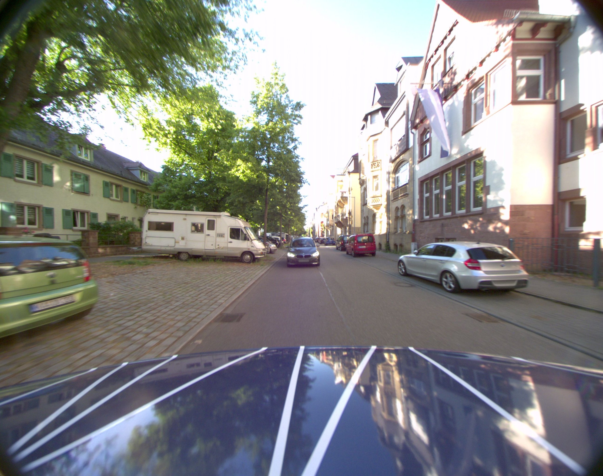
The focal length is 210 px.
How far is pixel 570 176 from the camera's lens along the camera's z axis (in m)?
7.43

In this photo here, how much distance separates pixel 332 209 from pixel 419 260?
1725 inches

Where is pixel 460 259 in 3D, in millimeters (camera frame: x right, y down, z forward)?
(4234, 523, 5678)

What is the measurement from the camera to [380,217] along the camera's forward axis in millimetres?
20911

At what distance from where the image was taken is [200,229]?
13518 mm

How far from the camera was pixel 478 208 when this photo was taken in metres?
9.93

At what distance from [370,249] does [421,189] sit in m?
5.28

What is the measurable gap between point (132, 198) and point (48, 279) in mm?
21708

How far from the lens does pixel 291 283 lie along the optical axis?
25.6 ft

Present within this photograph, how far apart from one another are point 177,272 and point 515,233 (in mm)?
13685

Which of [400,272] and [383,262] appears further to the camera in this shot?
[383,262]

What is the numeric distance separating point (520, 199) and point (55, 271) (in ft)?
42.3

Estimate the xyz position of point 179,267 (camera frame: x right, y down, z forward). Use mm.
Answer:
(-6187, 1373, 10609)

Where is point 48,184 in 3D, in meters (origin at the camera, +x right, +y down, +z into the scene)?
(-16.23, -3.56, 13.52)

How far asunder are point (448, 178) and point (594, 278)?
23.2 feet

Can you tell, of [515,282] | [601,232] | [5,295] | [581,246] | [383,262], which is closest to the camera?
[5,295]

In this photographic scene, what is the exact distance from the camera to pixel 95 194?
16677 millimetres

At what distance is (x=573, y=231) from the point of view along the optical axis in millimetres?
7499

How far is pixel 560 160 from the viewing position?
771cm

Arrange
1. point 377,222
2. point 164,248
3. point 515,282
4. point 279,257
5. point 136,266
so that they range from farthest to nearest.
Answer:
point 377,222, point 279,257, point 164,248, point 136,266, point 515,282

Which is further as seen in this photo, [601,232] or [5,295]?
[601,232]

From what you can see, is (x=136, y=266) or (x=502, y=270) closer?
(x=502, y=270)

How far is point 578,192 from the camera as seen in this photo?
7.22 meters
